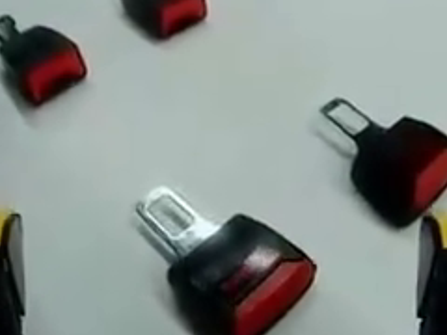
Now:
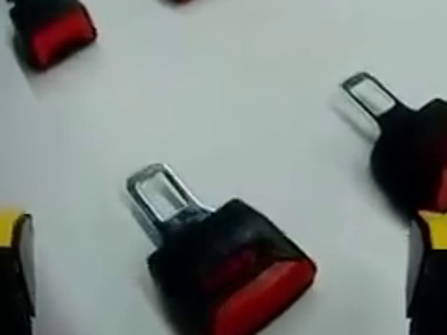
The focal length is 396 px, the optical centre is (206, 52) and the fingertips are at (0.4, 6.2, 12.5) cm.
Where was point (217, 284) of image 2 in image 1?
[232, 288]
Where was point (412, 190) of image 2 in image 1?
[390, 199]
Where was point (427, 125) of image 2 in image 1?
[398, 141]
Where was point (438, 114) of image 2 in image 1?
[407, 130]
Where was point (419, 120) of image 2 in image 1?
[391, 136]
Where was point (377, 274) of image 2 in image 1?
[369, 274]
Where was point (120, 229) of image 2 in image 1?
[132, 248]
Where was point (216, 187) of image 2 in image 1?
[218, 203]
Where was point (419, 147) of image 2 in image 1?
[393, 161]
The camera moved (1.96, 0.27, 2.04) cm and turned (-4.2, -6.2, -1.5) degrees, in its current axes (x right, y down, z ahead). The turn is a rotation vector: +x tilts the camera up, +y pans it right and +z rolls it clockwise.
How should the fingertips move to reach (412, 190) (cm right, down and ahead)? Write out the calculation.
Match in image 1: (390, 199)
Lens distortion: too large to triangulate
Depth: about 14.7 cm
Right of the camera: about 8.9 cm
Down from the camera: about 6.0 cm
Offset = (right, down, depth) - fingertips = (8.9, 6.0, 14.7) - (0.4, 6.2, 12.5) = (8.5, -0.2, 2.2) cm
Between the fingers? no
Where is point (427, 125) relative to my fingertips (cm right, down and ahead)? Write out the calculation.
Match in image 1: (398, 141)
Lens distortion: too large to triangulate
Depth: about 15.6 cm
Right of the camera: about 9.9 cm
Down from the camera: about 3.3 cm
Offset = (right, down, depth) - fingertips = (9.9, 3.3, 15.6) - (0.4, 6.2, 12.5) = (9.5, -2.9, 3.1) cm
Between the fingers? no
